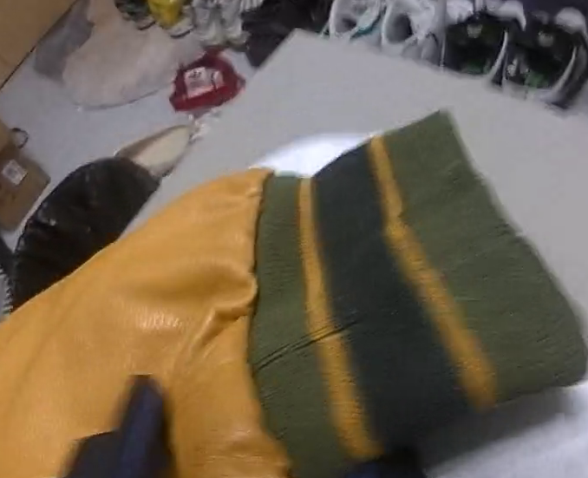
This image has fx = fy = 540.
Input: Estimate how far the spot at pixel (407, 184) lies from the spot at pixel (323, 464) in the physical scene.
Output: ~2.7 inches
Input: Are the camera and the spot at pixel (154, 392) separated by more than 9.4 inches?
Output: No
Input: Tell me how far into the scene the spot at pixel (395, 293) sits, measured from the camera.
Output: ~4.3 inches
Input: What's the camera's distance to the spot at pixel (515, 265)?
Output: ~4.2 inches
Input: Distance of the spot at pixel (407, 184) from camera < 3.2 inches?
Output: No
